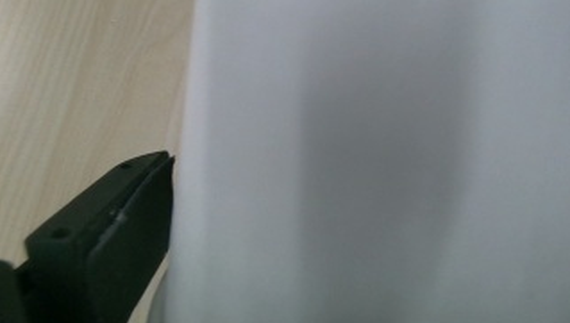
I'm checking: the point at <9, 232> further than 30 cm from the camera? Reply YES or NO. Answer: NO
Looking at this photo, what's the depth of the point at <172, 49> (centimetres)? No need to be exact. Answer: approximately 23 cm
Please tell me the depth of the point at <140, 261> as seen from the camera. Use centimetres. No need to be exact. Answer: approximately 8 cm
is the point at <100, 316> nearer to camera compared to the point at <45, 107>
Reply YES or NO. Answer: YES
